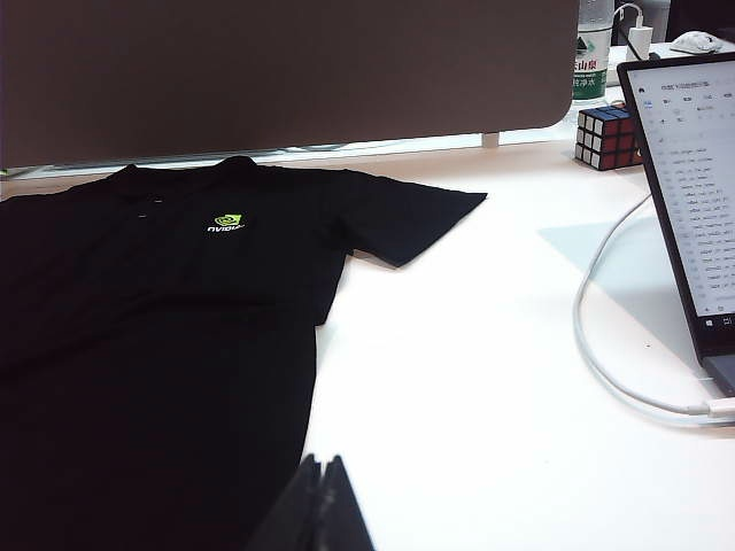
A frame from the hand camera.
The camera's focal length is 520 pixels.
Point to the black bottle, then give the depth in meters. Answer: This image doesn't seem to have a black bottle in it.
Where in the image do you see the open laptop, and how far from the camera (in meters)? Answer: [689, 195], 0.331 m
Identify whichever of the spot at pixel [500, 351] and the spot at pixel [18, 222] lies farther from the camera. Answer: The spot at pixel [18, 222].
